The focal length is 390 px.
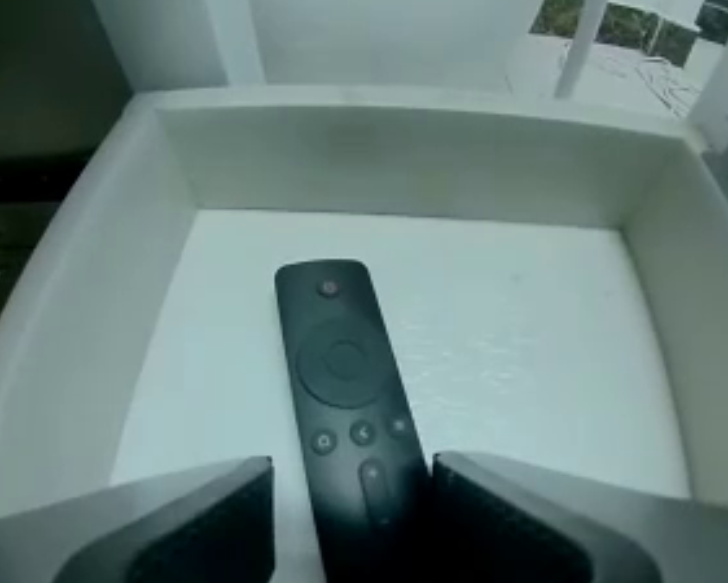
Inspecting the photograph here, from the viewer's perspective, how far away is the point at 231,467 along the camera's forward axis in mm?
98

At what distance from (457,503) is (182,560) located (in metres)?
0.067

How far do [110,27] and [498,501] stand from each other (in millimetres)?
201

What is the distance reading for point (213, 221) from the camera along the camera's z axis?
17.1 centimetres

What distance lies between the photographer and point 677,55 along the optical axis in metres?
0.738

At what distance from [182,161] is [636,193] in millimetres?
197

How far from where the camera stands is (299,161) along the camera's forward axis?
15.0cm

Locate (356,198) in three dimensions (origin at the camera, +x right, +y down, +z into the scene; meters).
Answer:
(-0.003, -0.040, 0.164)

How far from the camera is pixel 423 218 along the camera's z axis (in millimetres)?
169

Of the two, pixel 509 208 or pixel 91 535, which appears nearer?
pixel 91 535

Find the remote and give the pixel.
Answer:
(338,351)

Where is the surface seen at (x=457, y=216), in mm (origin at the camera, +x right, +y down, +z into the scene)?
(41, -33, 168)

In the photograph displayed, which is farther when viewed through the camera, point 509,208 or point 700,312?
point 509,208

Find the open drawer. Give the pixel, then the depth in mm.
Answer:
(415, 125), 133 mm

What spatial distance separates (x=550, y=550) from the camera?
0.064m

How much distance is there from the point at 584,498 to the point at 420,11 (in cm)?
49.8

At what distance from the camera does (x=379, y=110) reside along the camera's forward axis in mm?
129

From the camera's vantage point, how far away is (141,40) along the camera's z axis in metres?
0.123

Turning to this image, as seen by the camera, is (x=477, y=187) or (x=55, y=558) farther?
(x=477, y=187)
